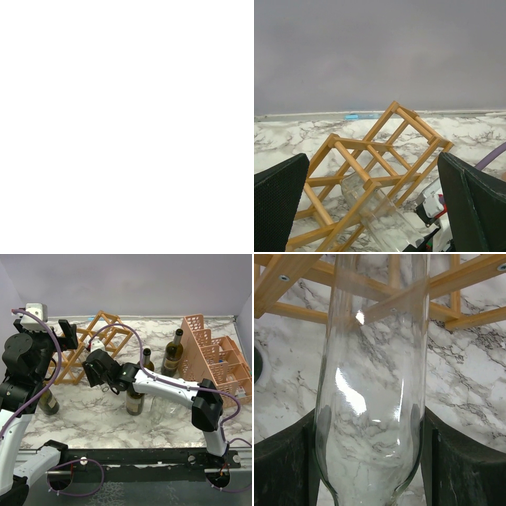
the depth at the wine rack located at column 369, row 149? In m, please. Answer: About 0.490 meters.
Looking at this photo, what's the depth of the point at column 501, row 79? In m, please. Answer: Roughly 0.760 meters.
From the point at column 371, row 198, how far is the point at column 275, row 215? In m, please. Answer: Roughly 0.246 meters.
